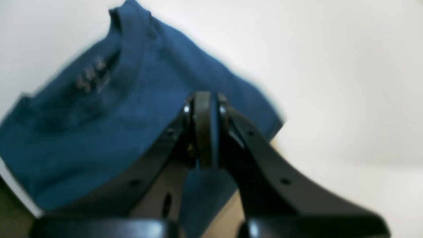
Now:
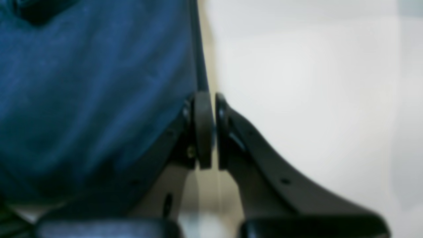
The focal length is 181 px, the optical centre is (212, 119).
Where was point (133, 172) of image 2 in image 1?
on the gripper
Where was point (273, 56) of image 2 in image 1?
[348, 187]
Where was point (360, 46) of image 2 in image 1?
out of view
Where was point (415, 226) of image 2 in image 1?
out of view
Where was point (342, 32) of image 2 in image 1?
[409, 182]
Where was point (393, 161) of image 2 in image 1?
out of view
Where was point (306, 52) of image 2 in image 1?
[377, 192]
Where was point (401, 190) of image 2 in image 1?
out of view
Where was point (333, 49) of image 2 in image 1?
[400, 196]
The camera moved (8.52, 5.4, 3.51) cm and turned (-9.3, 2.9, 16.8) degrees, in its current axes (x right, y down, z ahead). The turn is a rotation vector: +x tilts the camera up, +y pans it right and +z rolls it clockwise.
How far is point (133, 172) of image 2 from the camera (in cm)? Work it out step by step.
Same point in image 1: it moves with the camera, so can't triangulate
Estimated depth ≈ 6.1 cm
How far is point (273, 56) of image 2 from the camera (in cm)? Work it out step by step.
Same point in image 1: (348, 187)
Lens distortion: small
Without the rotation = (348, 187) rotated by (9.3, -2.9, -16.8) degrees = (339, 116)
Shift in x = 339 - 273 = 66 px
Pixels from centre = 339 - 212 = 127 px
Depth = (focal length × move right - pixels from centre × move ahead) / shift = (181 × 8.52 - 127 × 3.51) / 66 = (1542.12 - 445.77) / 66 = 1096.35 / 66 = 16.6 cm
